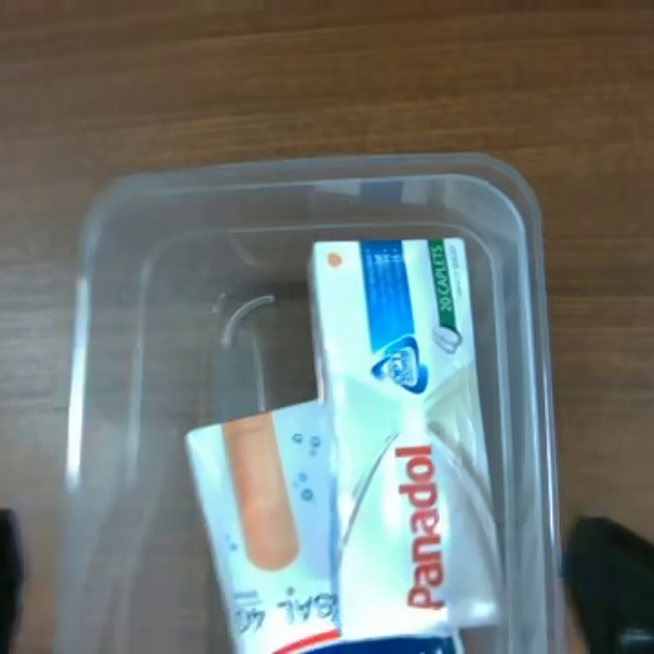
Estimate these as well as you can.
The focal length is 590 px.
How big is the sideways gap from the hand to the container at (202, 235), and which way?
Roughly 3.7cm left.
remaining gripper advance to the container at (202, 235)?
Still 12.5cm.
